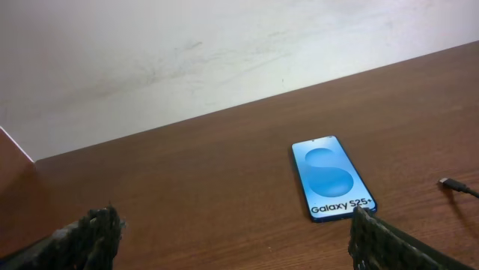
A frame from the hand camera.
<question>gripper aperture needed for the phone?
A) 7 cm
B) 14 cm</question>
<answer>A) 7 cm</answer>
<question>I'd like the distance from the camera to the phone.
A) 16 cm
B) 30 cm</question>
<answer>B) 30 cm</answer>
